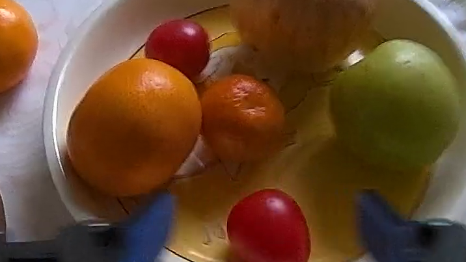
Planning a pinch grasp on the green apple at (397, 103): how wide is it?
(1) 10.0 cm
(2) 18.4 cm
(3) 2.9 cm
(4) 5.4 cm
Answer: 4
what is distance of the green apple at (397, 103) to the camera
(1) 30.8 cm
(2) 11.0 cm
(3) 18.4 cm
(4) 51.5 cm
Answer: 3
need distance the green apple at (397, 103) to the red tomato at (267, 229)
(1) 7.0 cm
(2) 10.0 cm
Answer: 1
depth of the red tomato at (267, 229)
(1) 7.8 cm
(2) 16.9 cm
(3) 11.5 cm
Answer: 2
